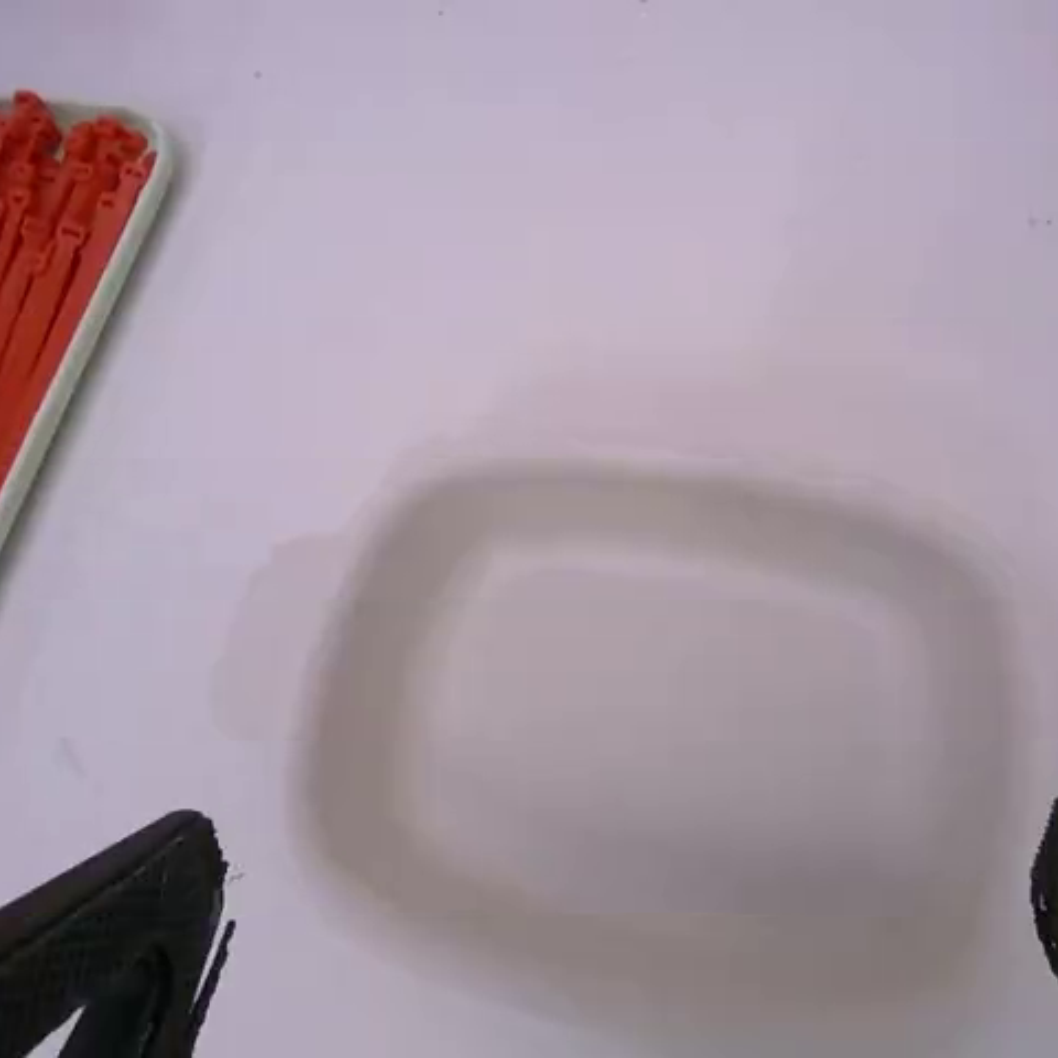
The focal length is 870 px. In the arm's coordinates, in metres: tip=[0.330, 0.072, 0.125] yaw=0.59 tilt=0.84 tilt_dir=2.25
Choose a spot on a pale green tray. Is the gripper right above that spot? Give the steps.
Pale green tray: pixel (23, 472)
Going straight down, the gripper lands at: (695, 872)
Offset right in the picture: about -0.233 m
Offset up in the picture: about 0.133 m
Picture right, in the arm's axes = (cos(yaw), sin(yaw)) = (cos(0.59), sin(0.59)) = (0.831, 0.556)
Picture up, in the arm's axes = (-sin(yaw), cos(yaw)) = (-0.556, 0.831)
Move = offset right * picture right + offset up * picture up = -0.233 * (0.831, 0.556) + 0.133 * (-0.556, 0.831) = (-0.268, -0.019) m
Target = tip + move = (0.330, 0.072) + (-0.268, -0.019) = (0.062, 0.053) m
Distance to move = sqrt((-0.268)^2 + (-0.019)^2) = 0.269 m
Lined up (within 0.02 m)? 0.269 >= 0.02, so no
